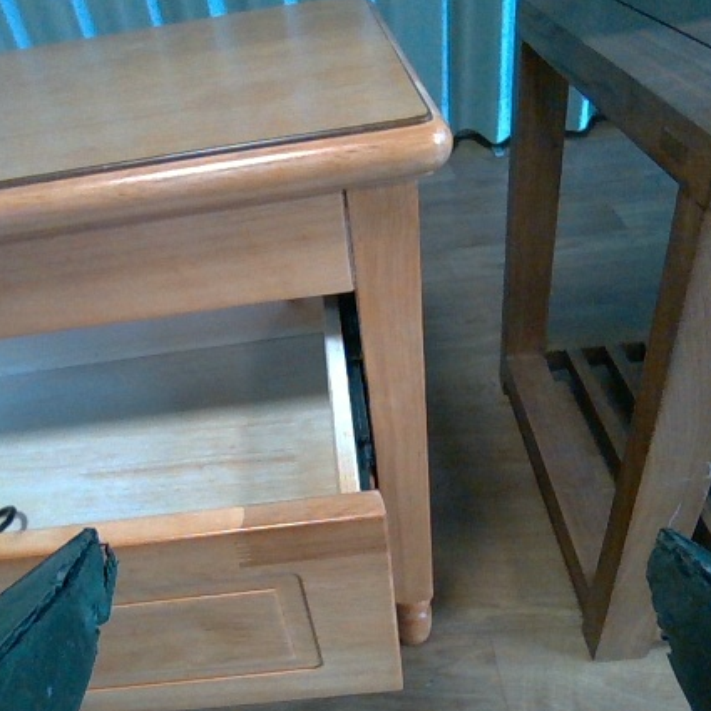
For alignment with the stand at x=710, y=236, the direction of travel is right.
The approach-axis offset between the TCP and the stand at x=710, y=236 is 253 millimeters.
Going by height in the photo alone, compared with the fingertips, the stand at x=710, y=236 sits higher.
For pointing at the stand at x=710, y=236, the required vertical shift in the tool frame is down.
